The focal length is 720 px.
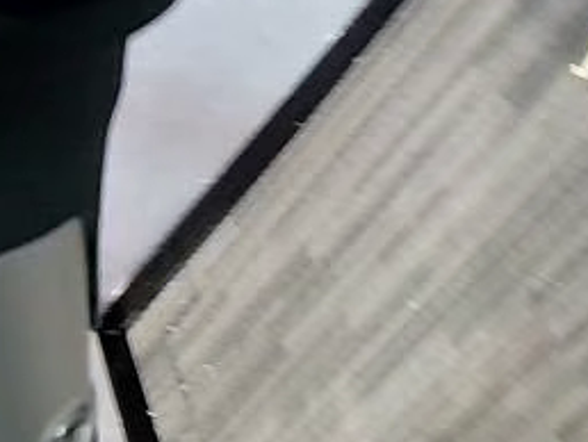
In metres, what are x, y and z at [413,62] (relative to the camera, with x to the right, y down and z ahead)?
(0.141, -0.184, 0.809)

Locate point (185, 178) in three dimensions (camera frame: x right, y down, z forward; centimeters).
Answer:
(-13.9, -5.7, 96.7)

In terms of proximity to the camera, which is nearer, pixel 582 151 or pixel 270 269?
pixel 582 151

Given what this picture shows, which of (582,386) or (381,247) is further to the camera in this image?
(381,247)

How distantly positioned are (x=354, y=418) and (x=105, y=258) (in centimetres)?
42.6

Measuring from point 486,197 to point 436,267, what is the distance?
0.092 metres

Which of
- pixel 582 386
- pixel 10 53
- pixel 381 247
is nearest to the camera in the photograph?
pixel 10 53

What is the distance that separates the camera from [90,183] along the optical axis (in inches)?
2.70

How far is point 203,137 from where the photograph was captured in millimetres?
921

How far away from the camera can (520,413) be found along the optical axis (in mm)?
657

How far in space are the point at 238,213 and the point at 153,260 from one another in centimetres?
15.4

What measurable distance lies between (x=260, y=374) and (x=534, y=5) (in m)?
0.539

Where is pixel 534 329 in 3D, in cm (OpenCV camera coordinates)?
(22.4, 10.0, 65.8)

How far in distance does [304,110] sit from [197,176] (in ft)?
0.559

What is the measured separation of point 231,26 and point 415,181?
273 millimetres

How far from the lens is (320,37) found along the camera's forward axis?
860 millimetres

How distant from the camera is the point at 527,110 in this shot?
2.275 feet

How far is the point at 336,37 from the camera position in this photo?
2.851ft

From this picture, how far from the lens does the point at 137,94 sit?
83.2 cm

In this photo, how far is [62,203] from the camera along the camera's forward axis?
0.065 m

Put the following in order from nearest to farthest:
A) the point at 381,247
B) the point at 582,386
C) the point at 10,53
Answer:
the point at 10,53 → the point at 582,386 → the point at 381,247

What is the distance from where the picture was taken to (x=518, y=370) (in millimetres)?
664
